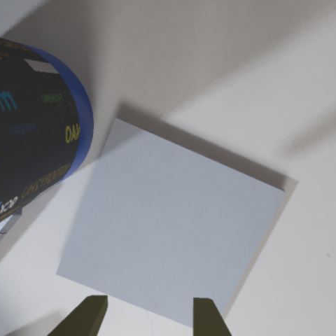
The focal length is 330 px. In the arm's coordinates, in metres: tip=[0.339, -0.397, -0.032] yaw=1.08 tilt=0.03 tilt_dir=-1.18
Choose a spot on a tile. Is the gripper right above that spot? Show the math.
Tile: at (166, 224)
Spot straight below the gripper: (165, 239)
Error right in the image ≈ 0.000 m
Error up in the image ≈ 0.006 m
Image right, in the arm's axes = (cos(yaw), sin(yaw)) = (cos(1.08), sin(1.08)) = (0.471, 0.882)
Image up, in the arm's axes = (-sin(yaw), cos(yaw)) = (-0.882, 0.471)
Move = error right * image right + error up * image up = 0.000 * (0.471, 0.882) + 0.006 * (-0.882, 0.471) = (-0.005, 0.003) m
New position = tip + move = (0.339, -0.397) + (-0.005, 0.003) = (0.334, -0.394) m
Distance to move = sqrt((-0.005)^2 + 0.003^2) = 0.006 m
Lined up (within 0.02 m)? 0.006 < 0.02, so yes
